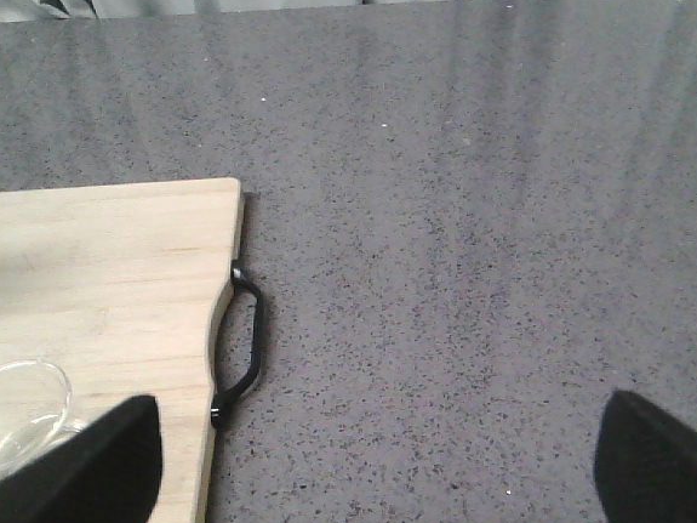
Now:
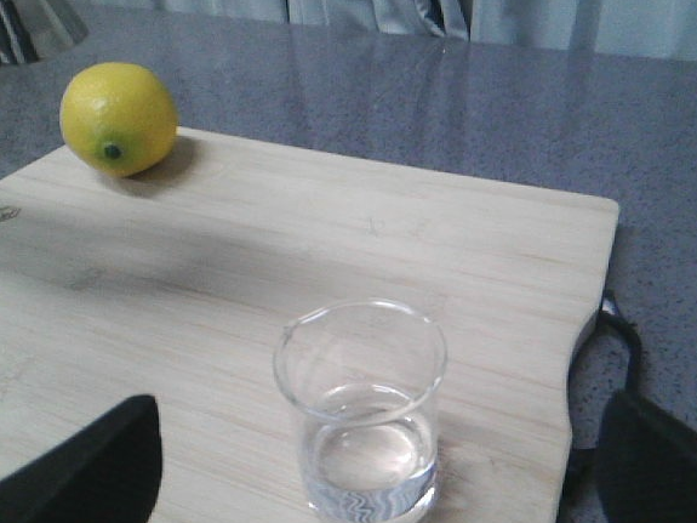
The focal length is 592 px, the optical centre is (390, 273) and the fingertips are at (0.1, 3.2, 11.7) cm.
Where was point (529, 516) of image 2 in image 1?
[186, 455]
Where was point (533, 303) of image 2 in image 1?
[179, 292]
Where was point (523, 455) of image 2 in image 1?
[179, 415]
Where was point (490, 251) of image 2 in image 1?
[139, 255]
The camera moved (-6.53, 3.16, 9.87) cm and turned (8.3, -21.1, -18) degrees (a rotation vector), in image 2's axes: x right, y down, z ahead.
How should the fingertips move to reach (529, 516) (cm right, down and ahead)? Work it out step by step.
Match in image 1: (186, 455)
Lens distortion: small
Without the rotation = (186, 455) rotated by (-8.3, 21.1, 18) degrees = (347, 498)
Shift in x = 347 - 529 = -182 px
Pixels from centre = 347 - 390 = -43 px
Depth = (focal length * move right - pixels from centre * move ahead) / shift = (592 * (-6.53) - (-43) * 9.87) / (-182) = (-3865.76 - (-424.41)) / (-182) = -3441.35 / (-182) = 18.9 cm
Right of the camera = (x - centre x) * depth / focal length = (529 - 390) * 18.9 / 592 = 4.4 cm
Down from the camera = (y - centre y) * depth / focal length = (516 - 273) * 18.9 / 592 = 7.8 cm
Offset = (right, down, depth) - fingertips = (4.4, 7.8, 18.9) - (0.1, 3.2, 11.7) = (4.3, 4.6, 7.2) cm
Between the fingers? no
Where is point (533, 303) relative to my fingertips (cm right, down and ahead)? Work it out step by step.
Match in image 1: (179, 292)
Lens distortion: small
Without the rotation = (179, 292) rotated by (-8.3, 21.1, 18) degrees = (393, 345)
Shift in x = 393 - 533 = -140 px
Pixels from centre = 393 - 390 = 3 px
Depth = (focal length * move right - pixels from centre * move ahead) / shift = (592 * (-6.53) - 3 * 9.87) / (-140) = (-3865.76 - 29.61) / (-140) = -3895.37 / (-140) = 27.8 cm
Right of the camera = (x - centre x) * depth / focal length = (533 - 390) * 27.8 / 592 = 6.7 cm
Down from the camera = (y - centre y) * depth / focal length = (303 - 273) * 27.8 / 592 = 1.4 cm
Offset = (right, down, depth) - fingertips = (6.7, 1.4, 27.8) - (0.1, 3.2, 11.7) = (6.6, -1.8, 16.1) cm
Between the fingers? no
